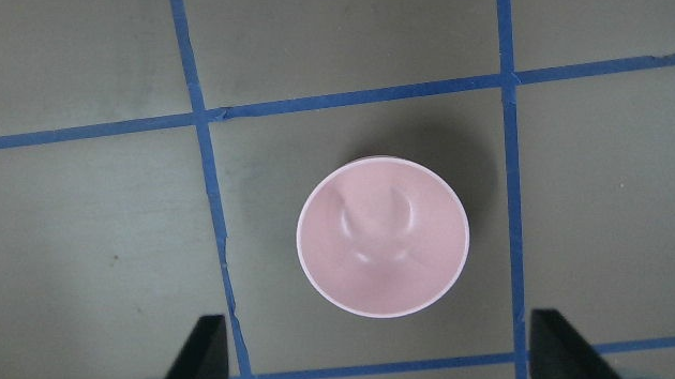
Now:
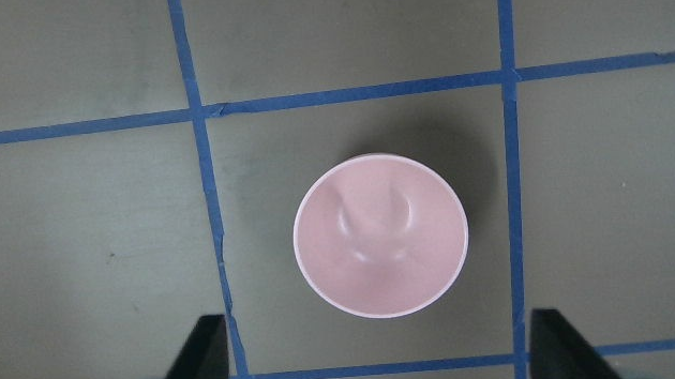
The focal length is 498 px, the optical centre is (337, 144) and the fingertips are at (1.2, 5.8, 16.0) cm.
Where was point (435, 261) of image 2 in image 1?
[436, 262]
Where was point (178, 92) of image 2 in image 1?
[181, 96]
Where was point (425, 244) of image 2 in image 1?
[426, 245]
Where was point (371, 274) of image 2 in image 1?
[373, 275]
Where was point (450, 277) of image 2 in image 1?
[451, 277]
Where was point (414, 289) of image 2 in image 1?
[415, 289]
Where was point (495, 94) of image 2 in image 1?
[495, 97]
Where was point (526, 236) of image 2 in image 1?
[526, 236]
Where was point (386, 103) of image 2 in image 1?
[387, 106]
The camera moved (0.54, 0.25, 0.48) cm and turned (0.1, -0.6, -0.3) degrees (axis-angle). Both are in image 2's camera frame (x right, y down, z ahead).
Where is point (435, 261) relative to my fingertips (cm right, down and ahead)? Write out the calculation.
Match in image 1: (436, 262)
Lens distortion: small
Without the rotation = (436, 262) rotated by (-0.1, 0.6, 0.3) degrees = (441, 264)
Disparity in x = 441 - 435 = 6 px, too small to triangulate
Depth by eye: about 35.1 cm
Right of the camera = (x - centre x) * depth / focal length = (435 - 337) * 35.1 / 498 = 6.9 cm
Down from the camera = (y - centre y) * depth / focal length = (261 - 144) * 35.1 / 498 = 8.2 cm
From the fingertips = (right, down, depth) - fingertips = (6.9, 8.2, 35.1) - (1.2, 5.8, 16.0) = (5.7, 2.4, 19.1) cm
Would closing now pinch that exact spot? no
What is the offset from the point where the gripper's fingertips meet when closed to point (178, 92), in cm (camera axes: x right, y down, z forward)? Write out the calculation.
Match in image 1: (181, 96)
Lens distortion: small
Without the rotation = (181, 96) rotated by (-0.1, 0.6, 0.3) degrees = (187, 96)
Disparity in x = 187 - 178 = 9 px, too small to triangulate
Depth by eye: about 35.9 cm
Right of the camera = (x - centre x) * depth / focal length = (178 - 337) * 35.9 / 498 = -11.5 cm
Down from the camera = (y - centre y) * depth / focal length = (92 - 144) * 35.9 / 498 = -3.7 cm
From the fingertips = (right, down, depth) - fingertips = (-11.5, -3.7, 35.9) - (1.2, 5.8, 16.0) = (-12.7, -9.5, 19.9) cm
Would closing now pinch that exact spot? no
